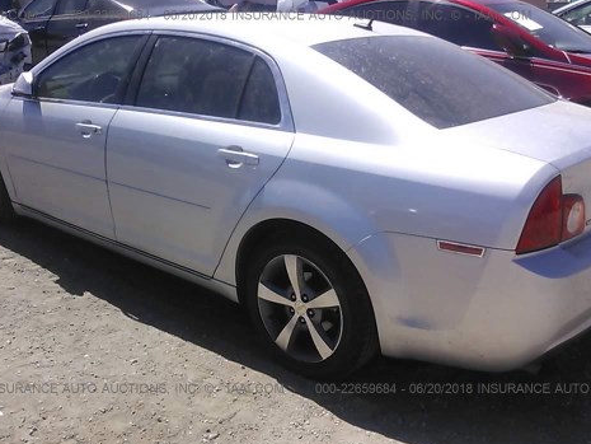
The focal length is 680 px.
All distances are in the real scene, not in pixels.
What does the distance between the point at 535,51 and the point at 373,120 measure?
329 centimetres

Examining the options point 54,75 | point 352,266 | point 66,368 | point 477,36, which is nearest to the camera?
point 352,266

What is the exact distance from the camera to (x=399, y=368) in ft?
10.4

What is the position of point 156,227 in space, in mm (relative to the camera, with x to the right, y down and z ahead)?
(-700, 26, 3475)

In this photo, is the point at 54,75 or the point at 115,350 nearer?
the point at 115,350

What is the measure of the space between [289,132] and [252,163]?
0.68 feet

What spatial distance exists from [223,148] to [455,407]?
153cm

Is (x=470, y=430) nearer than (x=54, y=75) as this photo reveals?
Yes

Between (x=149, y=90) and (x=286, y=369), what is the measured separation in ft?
5.24

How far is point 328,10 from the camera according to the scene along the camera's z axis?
6.78 m

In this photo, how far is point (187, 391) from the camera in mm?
3034

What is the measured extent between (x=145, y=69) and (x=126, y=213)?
2.50 ft

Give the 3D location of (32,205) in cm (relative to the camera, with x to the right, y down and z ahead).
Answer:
(-165, -10, 432)

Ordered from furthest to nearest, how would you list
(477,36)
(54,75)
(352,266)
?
(477,36), (54,75), (352,266)

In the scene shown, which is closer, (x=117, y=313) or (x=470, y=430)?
(x=470, y=430)

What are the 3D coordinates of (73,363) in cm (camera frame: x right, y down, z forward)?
(-106, 67, 327)

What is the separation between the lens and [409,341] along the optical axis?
2696 mm

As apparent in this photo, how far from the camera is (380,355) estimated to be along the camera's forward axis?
320 cm

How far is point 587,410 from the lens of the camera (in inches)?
112

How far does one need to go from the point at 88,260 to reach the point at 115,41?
1.40 meters

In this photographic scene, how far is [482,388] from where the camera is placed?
118 inches

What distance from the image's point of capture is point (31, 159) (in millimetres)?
4161

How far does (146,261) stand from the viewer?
366 cm
